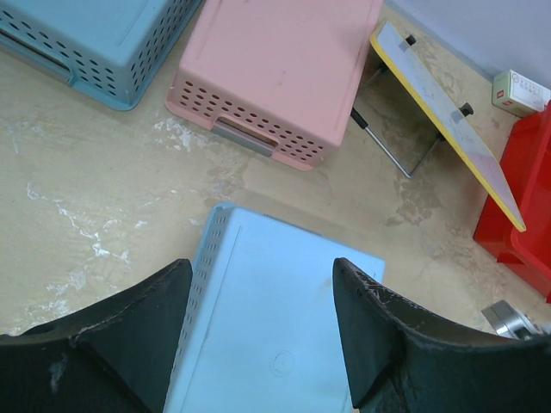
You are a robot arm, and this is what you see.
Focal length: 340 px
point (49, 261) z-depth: 0.338 meters.
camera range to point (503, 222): 0.512 meters.
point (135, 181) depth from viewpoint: 0.375 meters.
